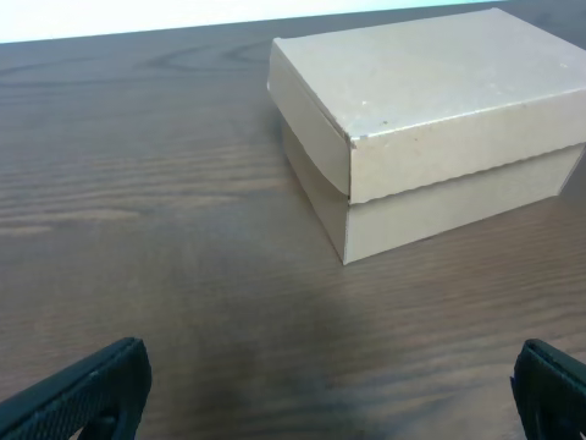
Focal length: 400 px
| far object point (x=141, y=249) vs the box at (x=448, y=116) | Point (x=141, y=249) |
